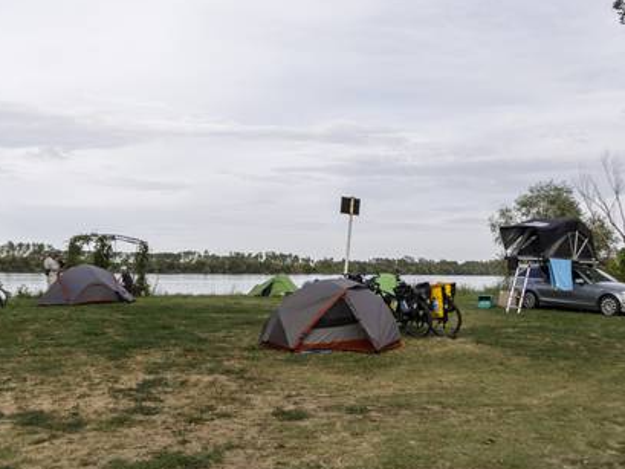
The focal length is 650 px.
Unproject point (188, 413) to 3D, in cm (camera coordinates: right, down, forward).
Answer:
(-149, 217, 820)

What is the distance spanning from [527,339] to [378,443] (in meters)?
8.46

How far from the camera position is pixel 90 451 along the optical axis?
22.1 feet

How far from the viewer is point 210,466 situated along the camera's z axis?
20.0ft

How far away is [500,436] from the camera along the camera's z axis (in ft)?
22.3

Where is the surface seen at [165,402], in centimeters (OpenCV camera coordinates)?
(-189, 218, 878)

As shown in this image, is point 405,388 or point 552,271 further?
point 552,271

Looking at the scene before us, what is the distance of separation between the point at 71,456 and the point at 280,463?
208 cm

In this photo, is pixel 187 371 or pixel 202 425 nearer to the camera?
pixel 202 425

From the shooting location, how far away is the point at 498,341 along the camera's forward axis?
13.8 metres

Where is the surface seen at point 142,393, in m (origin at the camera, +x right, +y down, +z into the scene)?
(-2.31, 2.17, 9.29)

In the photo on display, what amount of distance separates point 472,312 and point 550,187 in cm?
3405

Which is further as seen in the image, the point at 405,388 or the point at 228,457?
the point at 405,388

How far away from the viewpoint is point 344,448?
6537 mm

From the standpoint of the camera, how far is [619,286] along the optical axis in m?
19.7

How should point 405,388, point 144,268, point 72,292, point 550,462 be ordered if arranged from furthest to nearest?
point 144,268 → point 72,292 → point 405,388 → point 550,462

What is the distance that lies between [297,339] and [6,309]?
12.6 meters

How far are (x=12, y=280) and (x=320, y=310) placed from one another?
41544mm

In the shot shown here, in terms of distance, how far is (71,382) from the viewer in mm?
10027

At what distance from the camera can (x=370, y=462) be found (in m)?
6.05

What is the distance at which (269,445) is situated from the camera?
22.1ft

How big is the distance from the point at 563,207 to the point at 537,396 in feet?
141

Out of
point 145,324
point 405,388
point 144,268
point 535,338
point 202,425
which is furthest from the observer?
point 144,268
